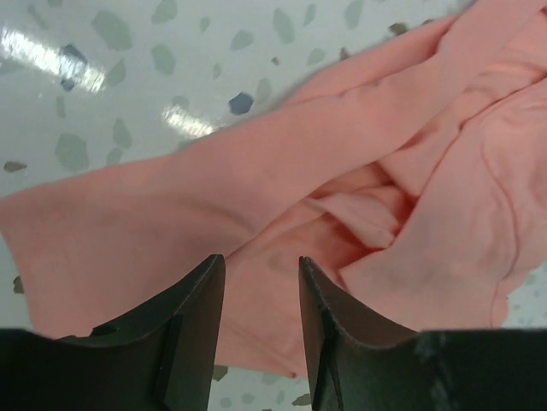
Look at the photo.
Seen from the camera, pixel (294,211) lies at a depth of 20 centimeters.
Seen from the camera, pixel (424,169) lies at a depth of 24 centimeters.
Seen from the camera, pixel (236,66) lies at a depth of 20 centimeters.
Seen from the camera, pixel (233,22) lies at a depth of 19 centimeters.
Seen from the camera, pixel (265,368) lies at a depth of 24 centimeters.
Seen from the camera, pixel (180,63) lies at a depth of 18 centimeters.
